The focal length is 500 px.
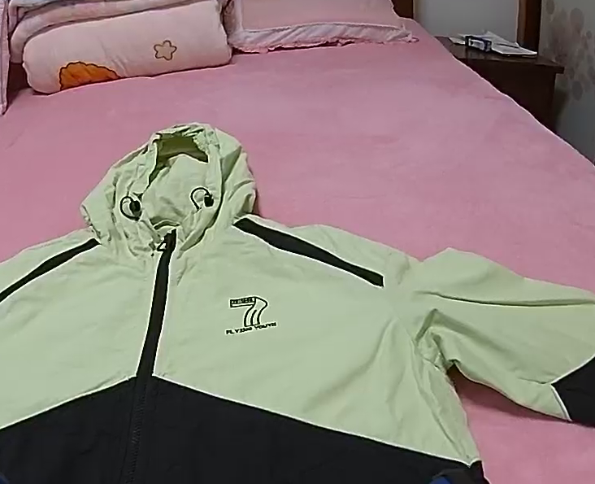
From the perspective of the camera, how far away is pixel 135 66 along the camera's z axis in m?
1.327

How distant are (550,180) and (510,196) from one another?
0.418ft

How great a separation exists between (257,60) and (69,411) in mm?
1267

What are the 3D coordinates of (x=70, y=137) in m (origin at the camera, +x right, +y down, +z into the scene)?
(-0.483, -0.246, 0.997)

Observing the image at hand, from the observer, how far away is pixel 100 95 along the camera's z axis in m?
1.244

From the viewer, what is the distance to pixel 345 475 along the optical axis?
32.8 centimetres

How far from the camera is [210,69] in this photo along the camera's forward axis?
1.368 metres

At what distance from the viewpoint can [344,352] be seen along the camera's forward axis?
0.433m

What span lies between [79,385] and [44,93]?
1.233 m

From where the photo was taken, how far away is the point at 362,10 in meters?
1.626

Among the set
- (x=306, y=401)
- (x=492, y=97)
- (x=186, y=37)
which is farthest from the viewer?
(x=186, y=37)

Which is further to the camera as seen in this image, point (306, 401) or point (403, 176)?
point (403, 176)

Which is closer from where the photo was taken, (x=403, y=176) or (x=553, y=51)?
(x=403, y=176)

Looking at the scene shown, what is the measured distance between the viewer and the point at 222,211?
2.051ft

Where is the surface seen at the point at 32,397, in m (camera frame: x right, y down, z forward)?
(-0.239, 0.136, 0.388)

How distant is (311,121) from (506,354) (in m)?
0.677

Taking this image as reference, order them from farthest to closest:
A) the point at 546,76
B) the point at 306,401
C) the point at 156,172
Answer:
the point at 546,76
the point at 156,172
the point at 306,401

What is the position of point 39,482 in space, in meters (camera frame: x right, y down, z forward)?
(-0.195, 0.180, 0.310)

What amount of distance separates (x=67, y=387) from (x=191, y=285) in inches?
7.29

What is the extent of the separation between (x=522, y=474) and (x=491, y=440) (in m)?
0.041

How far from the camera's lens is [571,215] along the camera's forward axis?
68.1cm

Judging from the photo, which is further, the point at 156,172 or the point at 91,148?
the point at 91,148

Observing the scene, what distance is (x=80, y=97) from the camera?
1255mm
